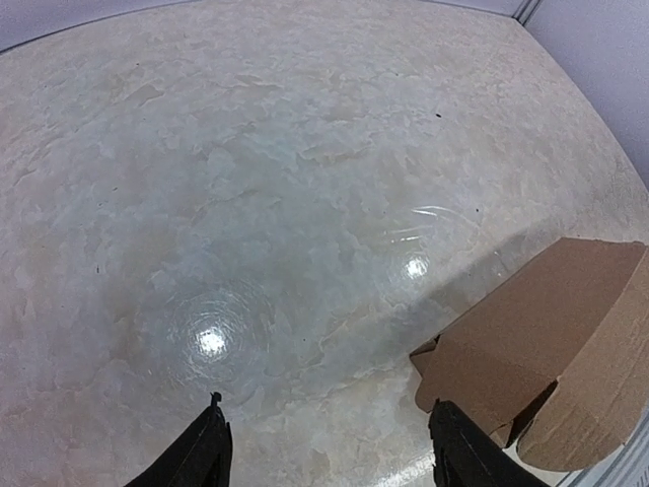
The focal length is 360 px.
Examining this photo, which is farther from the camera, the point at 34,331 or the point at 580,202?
the point at 580,202

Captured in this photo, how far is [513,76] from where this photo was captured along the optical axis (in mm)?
494

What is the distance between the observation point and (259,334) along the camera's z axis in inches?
9.78

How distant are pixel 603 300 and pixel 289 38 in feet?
1.413

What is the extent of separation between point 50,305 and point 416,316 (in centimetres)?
29.3

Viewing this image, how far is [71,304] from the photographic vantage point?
222 millimetres

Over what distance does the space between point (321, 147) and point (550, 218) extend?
27.9 centimetres

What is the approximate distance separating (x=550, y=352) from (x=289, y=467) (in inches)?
7.12

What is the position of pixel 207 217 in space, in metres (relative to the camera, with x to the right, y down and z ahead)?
(-0.095, -0.021, 0.277)

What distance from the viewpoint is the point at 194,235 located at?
26.8 cm

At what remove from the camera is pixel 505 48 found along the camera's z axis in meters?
0.539

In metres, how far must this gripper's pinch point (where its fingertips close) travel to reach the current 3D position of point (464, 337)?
0.141

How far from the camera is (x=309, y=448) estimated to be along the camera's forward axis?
22.1 cm

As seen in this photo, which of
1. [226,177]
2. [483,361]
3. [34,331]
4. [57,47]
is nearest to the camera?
[483,361]

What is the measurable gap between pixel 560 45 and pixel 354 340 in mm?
836

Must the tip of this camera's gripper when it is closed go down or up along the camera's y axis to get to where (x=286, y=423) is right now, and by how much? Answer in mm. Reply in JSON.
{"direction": "down", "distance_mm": 73}

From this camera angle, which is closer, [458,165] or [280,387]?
[280,387]

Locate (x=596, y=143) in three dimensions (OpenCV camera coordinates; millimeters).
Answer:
(476, -176, 486)

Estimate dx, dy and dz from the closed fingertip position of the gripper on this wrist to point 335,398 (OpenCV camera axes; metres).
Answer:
(0.006, 0.059, 0.146)

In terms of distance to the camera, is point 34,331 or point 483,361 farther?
point 34,331

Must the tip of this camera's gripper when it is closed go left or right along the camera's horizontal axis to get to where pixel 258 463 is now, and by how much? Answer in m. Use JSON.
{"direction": "left", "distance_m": 0.047}

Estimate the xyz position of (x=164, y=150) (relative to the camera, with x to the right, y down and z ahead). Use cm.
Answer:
(-14.5, -8.4, 29.5)

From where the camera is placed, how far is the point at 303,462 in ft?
0.709

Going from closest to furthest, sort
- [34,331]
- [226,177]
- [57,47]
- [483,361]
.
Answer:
[483,361], [34,331], [226,177], [57,47]

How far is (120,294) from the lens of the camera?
0.236 meters

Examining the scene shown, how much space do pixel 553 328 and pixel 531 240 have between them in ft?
0.649

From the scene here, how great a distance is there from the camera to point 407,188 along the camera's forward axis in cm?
33.3
